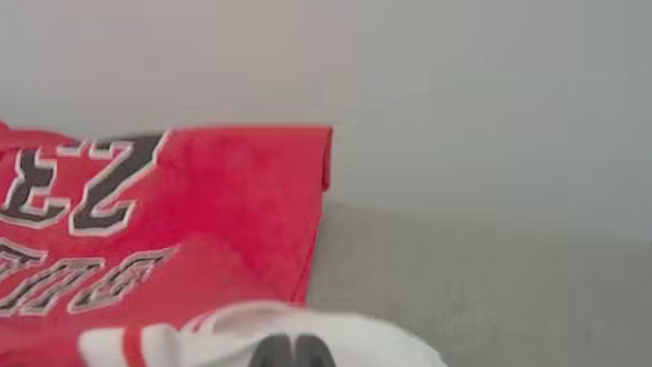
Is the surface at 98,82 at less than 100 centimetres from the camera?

yes

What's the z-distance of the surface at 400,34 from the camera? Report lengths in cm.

I'd say 42.9 centimetres.

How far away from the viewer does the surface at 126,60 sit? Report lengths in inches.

I'd estimate 18.8 inches.

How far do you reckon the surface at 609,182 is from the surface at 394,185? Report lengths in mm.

179 millimetres

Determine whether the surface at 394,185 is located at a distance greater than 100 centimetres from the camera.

no

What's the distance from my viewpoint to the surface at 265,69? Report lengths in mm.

464 millimetres.

